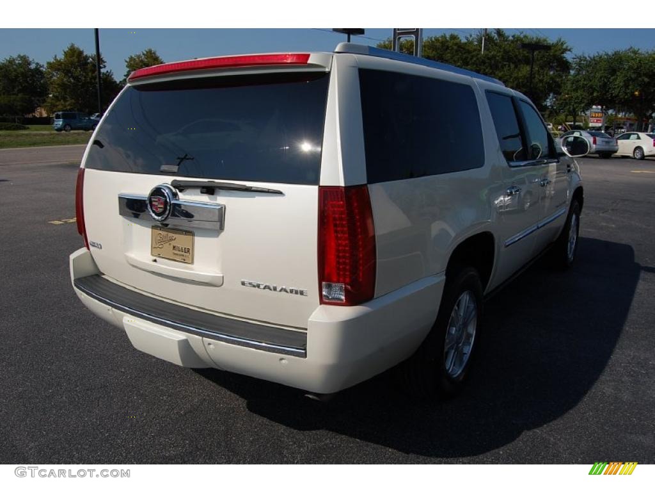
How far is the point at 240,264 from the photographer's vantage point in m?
2.51

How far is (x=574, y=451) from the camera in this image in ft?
9.07

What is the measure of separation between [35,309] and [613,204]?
1120 centimetres

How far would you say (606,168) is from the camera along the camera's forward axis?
21922 millimetres

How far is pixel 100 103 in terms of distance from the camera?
25078mm

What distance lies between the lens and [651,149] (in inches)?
1083

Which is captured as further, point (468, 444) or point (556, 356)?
point (556, 356)

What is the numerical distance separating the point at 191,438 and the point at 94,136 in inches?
72.5

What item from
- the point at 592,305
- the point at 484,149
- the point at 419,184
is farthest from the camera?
the point at 592,305

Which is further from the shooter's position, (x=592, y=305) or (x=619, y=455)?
(x=592, y=305)

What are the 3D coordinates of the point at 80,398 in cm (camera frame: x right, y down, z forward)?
(-144, 89, 321)

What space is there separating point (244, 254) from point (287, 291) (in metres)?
0.27

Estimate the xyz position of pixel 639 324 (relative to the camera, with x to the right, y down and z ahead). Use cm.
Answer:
(259, 65, 455)

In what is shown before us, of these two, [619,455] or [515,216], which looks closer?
[619,455]

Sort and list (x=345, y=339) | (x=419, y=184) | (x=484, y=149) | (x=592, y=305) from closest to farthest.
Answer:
(x=345, y=339) → (x=419, y=184) → (x=484, y=149) → (x=592, y=305)

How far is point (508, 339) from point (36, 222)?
7.15 metres

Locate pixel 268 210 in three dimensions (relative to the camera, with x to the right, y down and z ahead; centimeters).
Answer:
(-26, -15, 239)

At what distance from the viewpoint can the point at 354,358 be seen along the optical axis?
234cm

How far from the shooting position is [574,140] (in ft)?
18.5

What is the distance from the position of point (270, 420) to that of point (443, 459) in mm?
947

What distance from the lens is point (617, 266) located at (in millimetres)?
6441

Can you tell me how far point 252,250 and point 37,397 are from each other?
177 centimetres

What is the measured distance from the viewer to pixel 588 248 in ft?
24.2
